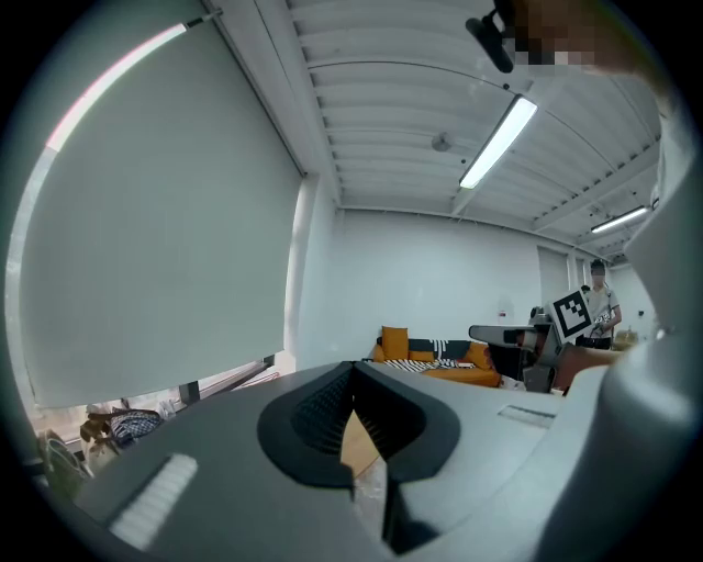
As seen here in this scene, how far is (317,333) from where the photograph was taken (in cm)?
217.8

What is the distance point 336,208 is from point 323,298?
5.191 ft

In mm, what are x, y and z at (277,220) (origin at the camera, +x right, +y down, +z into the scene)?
(-655, -543, 1375)

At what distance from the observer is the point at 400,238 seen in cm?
264.8

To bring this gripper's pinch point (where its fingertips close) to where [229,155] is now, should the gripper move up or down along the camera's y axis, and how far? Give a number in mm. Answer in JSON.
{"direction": "up", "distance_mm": 822}

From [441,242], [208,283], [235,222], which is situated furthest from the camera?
[441,242]

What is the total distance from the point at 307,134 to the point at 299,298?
1.607 m

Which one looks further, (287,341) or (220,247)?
(287,341)

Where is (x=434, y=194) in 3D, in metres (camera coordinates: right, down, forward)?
(1.353, -1.372, 2.317)

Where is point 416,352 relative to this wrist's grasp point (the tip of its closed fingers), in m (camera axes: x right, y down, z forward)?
(0.966, 1.011, 2.093)

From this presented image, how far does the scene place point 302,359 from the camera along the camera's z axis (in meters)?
1.670

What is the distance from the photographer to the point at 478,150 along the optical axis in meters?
1.309

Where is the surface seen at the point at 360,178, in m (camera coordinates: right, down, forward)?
(0.160, -1.514, 2.226)

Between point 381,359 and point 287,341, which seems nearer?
point 287,341

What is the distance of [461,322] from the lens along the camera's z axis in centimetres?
234.0

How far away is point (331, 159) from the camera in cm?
178.7

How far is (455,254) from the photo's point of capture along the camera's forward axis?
251.1 cm

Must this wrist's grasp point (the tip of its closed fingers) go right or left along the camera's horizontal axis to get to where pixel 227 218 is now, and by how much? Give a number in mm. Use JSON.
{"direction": "left", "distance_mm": 755}

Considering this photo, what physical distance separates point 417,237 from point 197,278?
2829mm

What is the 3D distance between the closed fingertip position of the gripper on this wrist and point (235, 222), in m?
1.175

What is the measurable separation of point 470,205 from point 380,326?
2.606 meters

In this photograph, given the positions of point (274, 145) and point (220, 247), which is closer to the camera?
point (220, 247)

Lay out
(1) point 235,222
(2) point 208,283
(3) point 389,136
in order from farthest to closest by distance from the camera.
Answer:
(3) point 389,136 → (1) point 235,222 → (2) point 208,283

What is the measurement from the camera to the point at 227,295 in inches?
35.35

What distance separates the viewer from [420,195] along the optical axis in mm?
2419

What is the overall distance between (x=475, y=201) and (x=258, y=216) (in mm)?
3096

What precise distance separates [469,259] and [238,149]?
328.0 cm
